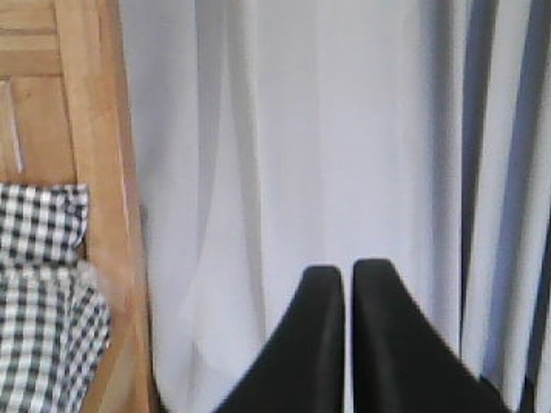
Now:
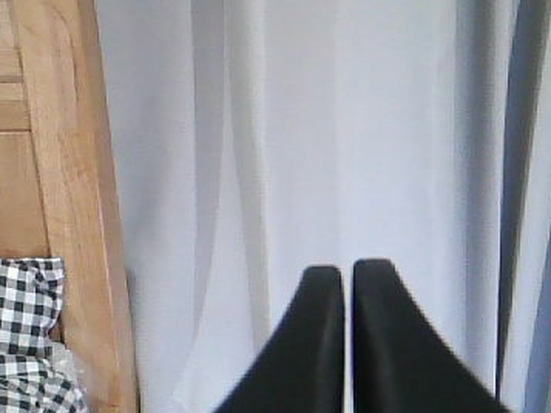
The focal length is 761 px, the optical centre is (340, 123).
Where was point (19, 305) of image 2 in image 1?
[51, 225]
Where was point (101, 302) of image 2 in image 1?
[119, 224]
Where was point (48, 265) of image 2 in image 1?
[75, 191]
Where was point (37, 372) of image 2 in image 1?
[67, 277]
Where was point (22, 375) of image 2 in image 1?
[55, 279]
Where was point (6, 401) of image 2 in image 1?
[47, 290]
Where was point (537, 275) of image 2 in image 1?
[494, 214]
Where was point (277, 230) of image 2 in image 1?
[267, 165]
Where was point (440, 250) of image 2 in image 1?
[407, 185]
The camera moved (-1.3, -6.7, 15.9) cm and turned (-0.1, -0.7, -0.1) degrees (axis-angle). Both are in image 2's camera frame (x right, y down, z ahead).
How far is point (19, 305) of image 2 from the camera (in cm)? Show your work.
Same point in image 1: (51, 225)
Lens distortion: small
Corrected for the turn = (51, 225) rotated by (0.1, 0.7, 0.1) degrees = (61, 223)
Disparity in y = 223 - 305 = -82 px
Pixels from centre = 223 - 123 = 100 px
Depth = (focal length · move down - pixels from centre · move ahead) / disparity = (761 · (-6.7) - 100 · 15.9) / (-82) = (-5098.7 - 1590) / (-82) = -6688.7 / (-82) = 81.6 cm
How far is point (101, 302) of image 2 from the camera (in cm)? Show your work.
Same point in image 1: (119, 224)
Lens distortion: small
Corrected for the turn = (119, 224) rotated by (0.1, 0.7, 0.1) degrees = (129, 222)
Disparity in y = 222 - 302 = -80 px
Pixels from centre = 222 - 123 = 99 px
Depth = (focal length · move down - pixels from centre · move ahead) / disparity = (761 · (-6.7) - 99 · 15.9) / (-80) = (-5098.7 - 1574.1) / (-80) = -6672.8 / (-80) = 83.4 cm
